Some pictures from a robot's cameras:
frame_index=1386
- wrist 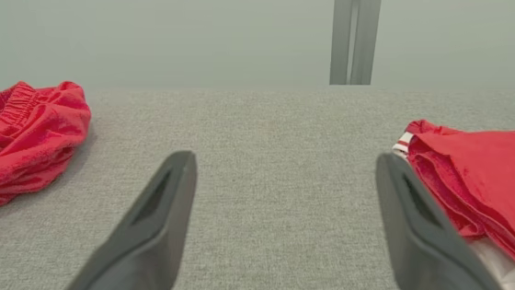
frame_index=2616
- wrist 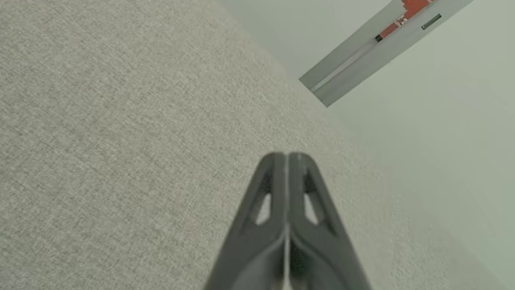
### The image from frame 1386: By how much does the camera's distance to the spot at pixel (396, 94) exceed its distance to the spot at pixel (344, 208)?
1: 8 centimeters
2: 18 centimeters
2

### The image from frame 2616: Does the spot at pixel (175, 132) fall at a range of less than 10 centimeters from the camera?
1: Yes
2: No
2

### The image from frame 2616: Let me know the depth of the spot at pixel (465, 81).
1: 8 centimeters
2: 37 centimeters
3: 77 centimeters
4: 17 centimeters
3

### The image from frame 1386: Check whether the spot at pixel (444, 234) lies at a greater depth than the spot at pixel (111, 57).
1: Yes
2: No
2

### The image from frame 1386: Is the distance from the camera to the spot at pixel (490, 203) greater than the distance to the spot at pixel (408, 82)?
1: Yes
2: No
2

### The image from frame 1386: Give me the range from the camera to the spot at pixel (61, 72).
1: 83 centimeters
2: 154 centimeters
1

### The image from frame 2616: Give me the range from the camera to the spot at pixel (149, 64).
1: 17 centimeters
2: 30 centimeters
2

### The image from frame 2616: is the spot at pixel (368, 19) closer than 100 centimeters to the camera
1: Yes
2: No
1

